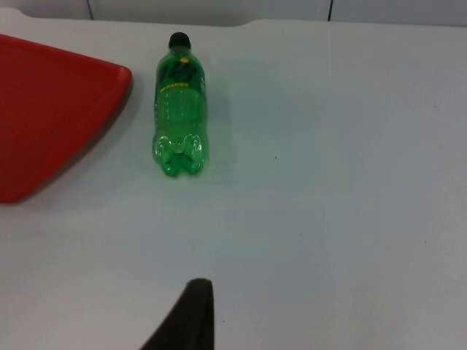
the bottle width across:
6.0 cm
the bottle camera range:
47.8 cm
